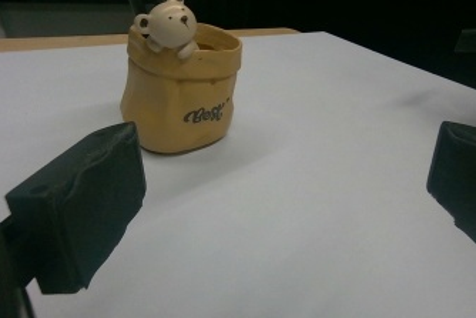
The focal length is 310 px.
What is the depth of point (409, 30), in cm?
99.5
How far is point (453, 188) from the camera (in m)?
0.079
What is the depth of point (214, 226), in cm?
18.1
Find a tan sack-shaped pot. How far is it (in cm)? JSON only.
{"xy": [180, 94], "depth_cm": 20.1}
